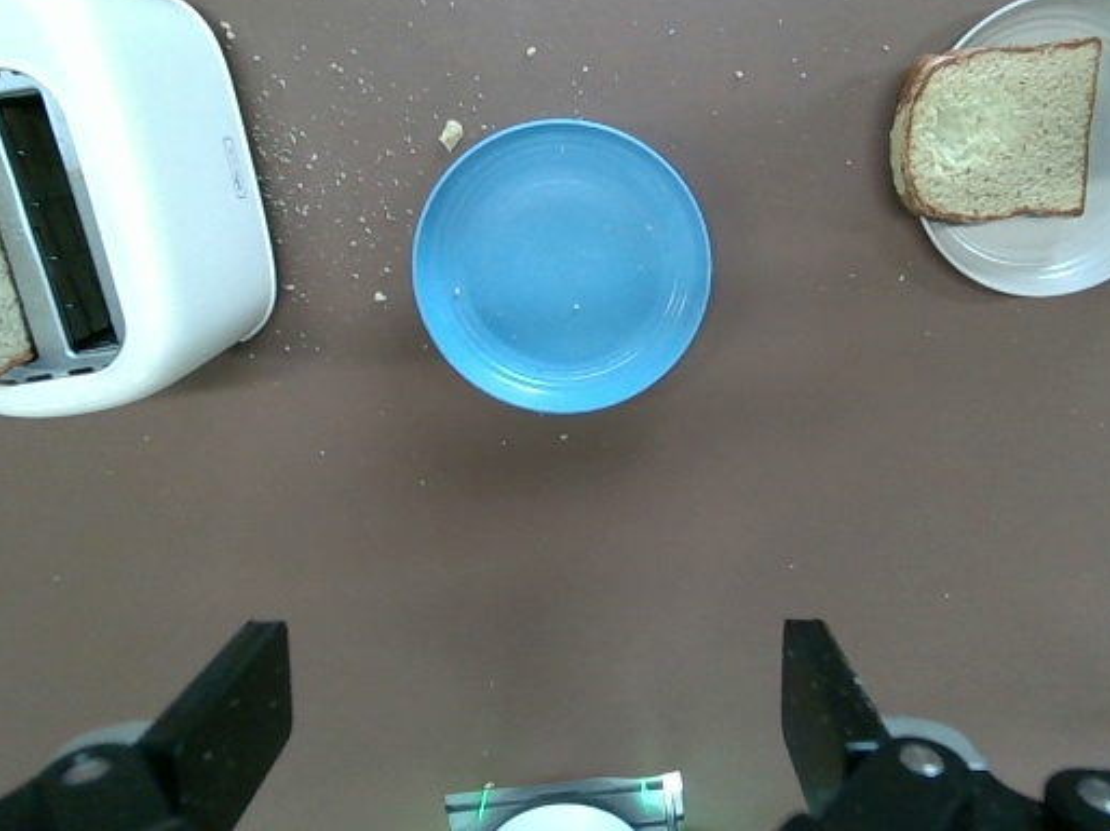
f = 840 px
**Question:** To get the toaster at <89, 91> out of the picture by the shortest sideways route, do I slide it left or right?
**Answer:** Left

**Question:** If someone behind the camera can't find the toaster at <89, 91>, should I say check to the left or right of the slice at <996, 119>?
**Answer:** Left

